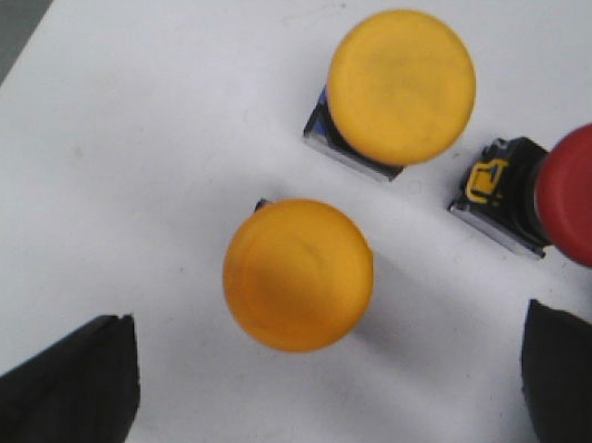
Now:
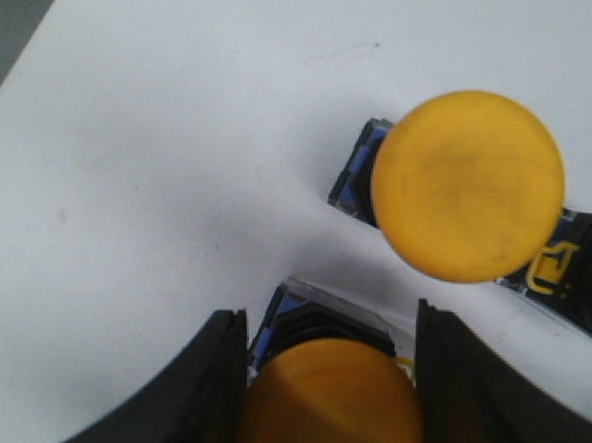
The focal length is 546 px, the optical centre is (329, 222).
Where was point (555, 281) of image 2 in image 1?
[489, 192]
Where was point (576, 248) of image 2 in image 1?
[506, 164]
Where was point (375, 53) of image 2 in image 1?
[342, 15]
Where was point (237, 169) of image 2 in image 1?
[226, 113]
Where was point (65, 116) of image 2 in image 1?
[81, 69]
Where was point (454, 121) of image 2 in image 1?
[387, 33]
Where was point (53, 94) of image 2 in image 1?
[71, 50]
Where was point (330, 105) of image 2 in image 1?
[304, 59]
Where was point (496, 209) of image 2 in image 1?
[421, 100]
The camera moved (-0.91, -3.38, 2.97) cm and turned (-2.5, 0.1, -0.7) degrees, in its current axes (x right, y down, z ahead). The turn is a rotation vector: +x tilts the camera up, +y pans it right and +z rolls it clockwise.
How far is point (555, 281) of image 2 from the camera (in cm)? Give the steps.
Same point in image 1: (489, 192)
Lens distortion: small
Without the rotation = (489, 192) rotated by (2.5, -0.1, 0.7) degrees = (489, 170)
Shift in y = 170 - 281 = -111 px
Pixels from centre = 170 - 222 = -52 px
Depth = (focal length * move down - pixels from centre * move ahead) / shift = (546 * (-3.38) - (-52) * 2.97) / (-111) = (-1845.48 - (-154.44)) / (-111) = -1691.04 / (-111) = 15.2 cm
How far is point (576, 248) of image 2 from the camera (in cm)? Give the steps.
Same point in image 1: (506, 164)
Lens distortion: small
Without the rotation = (506, 164) rotated by (2.5, -0.1, 0.7) degrees = (507, 142)
Shift in y = 142 - 248 = -106 px
Pixels from centre = 142 - 222 = -80 px
Depth = (focal length * move down - pixels from centre * move ahead) / shift = (546 * (-3.38) - (-80) * 2.97) / (-106) = (-1845.48 - (-237.6)) / (-106) = -1607.88 / (-106) = 15.2 cm
